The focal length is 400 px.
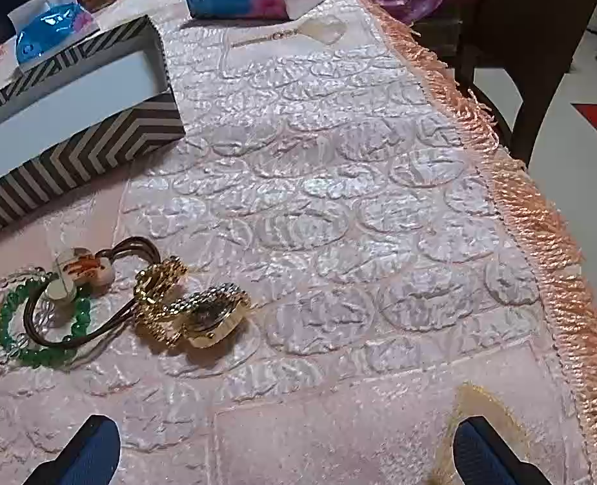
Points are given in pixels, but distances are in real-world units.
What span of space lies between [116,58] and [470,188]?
37.6 centimetres

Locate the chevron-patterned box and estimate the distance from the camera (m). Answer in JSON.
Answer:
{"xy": [71, 165], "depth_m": 0.219}

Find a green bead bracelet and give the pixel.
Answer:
(45,327)

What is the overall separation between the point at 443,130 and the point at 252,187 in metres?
0.118

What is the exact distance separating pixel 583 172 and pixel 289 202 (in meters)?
1.567

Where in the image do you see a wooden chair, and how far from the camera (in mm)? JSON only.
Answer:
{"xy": [529, 17], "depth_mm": 572}

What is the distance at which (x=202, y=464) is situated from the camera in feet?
0.409

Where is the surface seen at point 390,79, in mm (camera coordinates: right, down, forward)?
(65, -118, 264)

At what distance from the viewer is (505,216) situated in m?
0.179

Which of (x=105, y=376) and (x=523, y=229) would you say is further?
(x=523, y=229)

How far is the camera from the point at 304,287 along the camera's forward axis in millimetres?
167

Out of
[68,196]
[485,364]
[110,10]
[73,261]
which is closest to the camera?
[485,364]

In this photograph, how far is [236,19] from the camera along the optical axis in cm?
39.1

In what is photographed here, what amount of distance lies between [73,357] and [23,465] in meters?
0.059

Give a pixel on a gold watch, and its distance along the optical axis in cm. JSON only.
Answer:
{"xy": [206, 314], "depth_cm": 15.4}

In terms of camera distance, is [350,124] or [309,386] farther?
[350,124]

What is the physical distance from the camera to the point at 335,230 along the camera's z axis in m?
0.185

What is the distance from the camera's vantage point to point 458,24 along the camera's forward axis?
1.560 metres

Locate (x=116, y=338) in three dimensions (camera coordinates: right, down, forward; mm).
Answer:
(-82, 41, 162)

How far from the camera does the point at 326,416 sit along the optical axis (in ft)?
0.433

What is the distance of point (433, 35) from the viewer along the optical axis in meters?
1.613
